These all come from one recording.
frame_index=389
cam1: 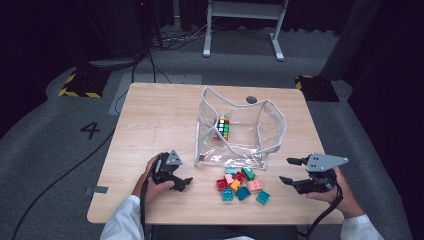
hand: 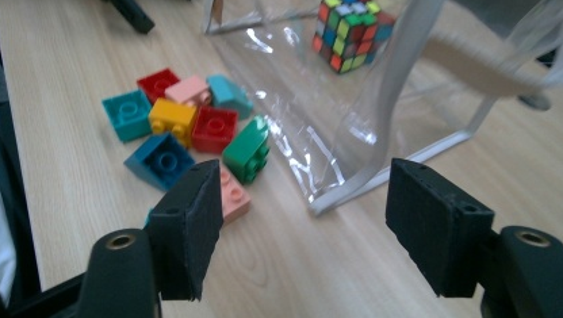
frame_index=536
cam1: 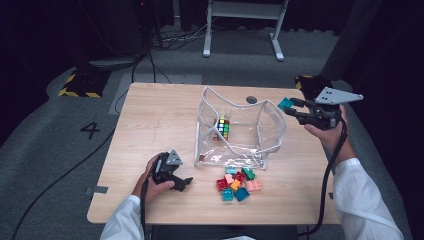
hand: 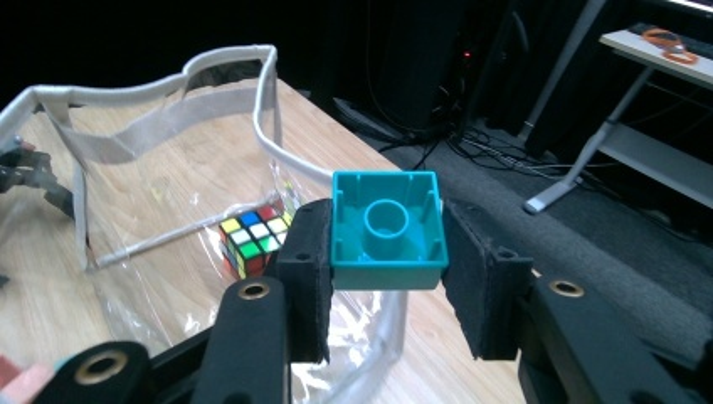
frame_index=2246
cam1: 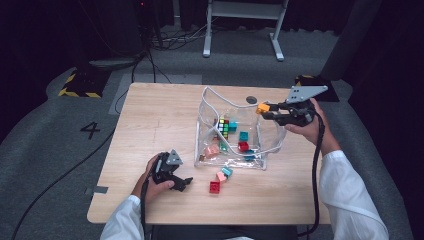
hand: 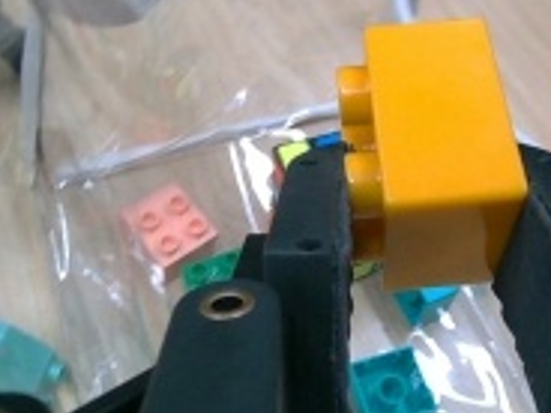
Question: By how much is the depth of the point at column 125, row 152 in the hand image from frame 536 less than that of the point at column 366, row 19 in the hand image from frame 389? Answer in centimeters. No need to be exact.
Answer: 4cm

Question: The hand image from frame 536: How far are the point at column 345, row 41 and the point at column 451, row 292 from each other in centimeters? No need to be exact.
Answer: 170cm

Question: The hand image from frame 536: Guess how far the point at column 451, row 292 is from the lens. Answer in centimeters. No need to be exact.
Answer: 9cm

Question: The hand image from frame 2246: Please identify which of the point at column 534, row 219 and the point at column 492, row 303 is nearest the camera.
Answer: The point at column 534, row 219

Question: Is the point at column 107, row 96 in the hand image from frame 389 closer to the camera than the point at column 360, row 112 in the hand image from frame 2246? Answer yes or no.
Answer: No

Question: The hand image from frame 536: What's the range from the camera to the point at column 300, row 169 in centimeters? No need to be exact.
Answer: 21cm

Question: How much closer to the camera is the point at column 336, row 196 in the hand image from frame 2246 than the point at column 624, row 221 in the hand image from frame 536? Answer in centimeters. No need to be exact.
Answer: 162cm

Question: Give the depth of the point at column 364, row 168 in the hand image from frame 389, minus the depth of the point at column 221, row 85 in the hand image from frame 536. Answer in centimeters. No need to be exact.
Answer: -10cm

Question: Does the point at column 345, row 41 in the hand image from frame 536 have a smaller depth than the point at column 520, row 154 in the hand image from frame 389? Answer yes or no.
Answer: No

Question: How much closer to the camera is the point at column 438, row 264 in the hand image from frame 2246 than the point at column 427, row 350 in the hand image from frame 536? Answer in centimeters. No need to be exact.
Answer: 26cm

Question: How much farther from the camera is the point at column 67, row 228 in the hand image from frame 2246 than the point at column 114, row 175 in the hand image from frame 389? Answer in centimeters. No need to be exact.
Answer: 13cm

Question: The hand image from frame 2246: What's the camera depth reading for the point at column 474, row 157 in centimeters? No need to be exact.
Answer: 9cm

